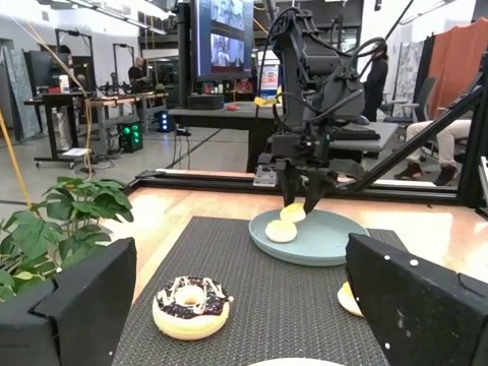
Query: Tell me if the donut seen at (192, 300) is wider than 18 cm. Format: JSON
Result: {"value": false}
Query: I'm wondering how far the potted green plant seen at (50, 234) is from the donut seen at (192, 300). Answer in cm. Format: JSON
Result: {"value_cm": 17.1}
Query: What's the camera depth reading for the donut seen at (192, 300)? Answer in cm. Format: JSON
Result: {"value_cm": 35.4}
